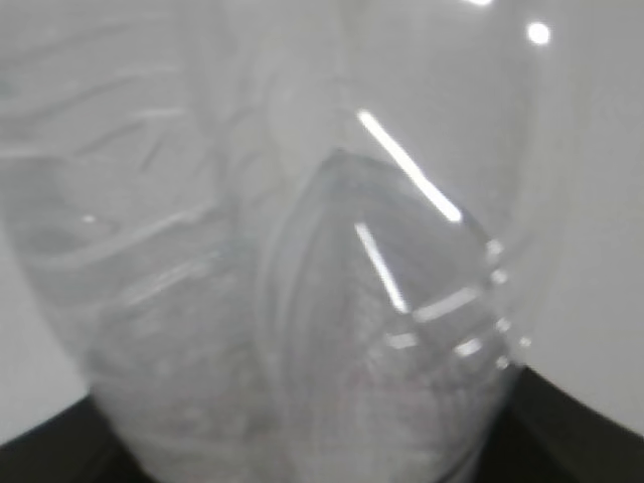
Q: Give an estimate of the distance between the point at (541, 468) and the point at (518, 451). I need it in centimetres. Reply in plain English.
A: About 0.7 cm.
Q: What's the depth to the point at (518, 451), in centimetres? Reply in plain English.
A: About 6.9 cm from the camera.
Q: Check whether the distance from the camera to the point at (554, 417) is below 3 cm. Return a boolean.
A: False
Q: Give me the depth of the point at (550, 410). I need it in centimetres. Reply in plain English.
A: 7.5 cm or so.
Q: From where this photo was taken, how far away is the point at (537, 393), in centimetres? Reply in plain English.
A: Looks like 8.0 cm.
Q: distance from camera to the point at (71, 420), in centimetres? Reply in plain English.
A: Its depth is about 7.3 cm.
